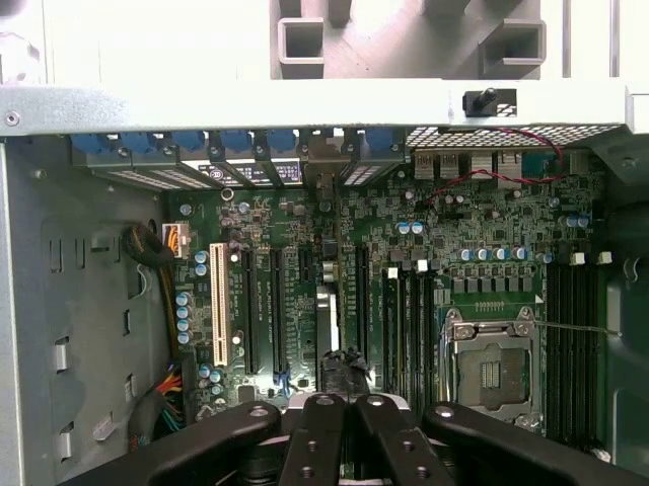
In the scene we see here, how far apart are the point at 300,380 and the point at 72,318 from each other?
163 mm

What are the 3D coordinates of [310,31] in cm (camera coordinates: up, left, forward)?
(14.4, 0.9, 26.4)

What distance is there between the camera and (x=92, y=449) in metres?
0.19

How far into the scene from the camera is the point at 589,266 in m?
0.29

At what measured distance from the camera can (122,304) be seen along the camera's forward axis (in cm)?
22.6

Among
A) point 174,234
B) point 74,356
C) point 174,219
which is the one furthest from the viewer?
point 174,219

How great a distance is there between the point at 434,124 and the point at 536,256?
0.663ft

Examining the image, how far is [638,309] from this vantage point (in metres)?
0.28

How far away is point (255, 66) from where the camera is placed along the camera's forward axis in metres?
0.30

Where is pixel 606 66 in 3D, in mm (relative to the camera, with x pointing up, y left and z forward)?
(144, -224, 312)

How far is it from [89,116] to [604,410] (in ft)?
1.24

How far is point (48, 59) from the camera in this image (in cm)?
29.0

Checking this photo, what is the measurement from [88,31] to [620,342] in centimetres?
45.5

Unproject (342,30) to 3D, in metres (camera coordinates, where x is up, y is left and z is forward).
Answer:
(0.163, -0.014, 0.297)

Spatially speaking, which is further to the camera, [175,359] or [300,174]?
[175,359]

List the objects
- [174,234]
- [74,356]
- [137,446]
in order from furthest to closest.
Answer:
[174,234], [137,446], [74,356]

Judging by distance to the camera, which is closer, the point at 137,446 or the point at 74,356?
the point at 74,356

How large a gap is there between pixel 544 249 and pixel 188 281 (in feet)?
0.86

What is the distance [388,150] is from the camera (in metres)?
0.18

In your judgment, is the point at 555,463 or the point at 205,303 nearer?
the point at 555,463

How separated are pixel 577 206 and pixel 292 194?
21.3 cm

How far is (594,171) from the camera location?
0.971 feet

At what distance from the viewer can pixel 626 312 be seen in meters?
0.29
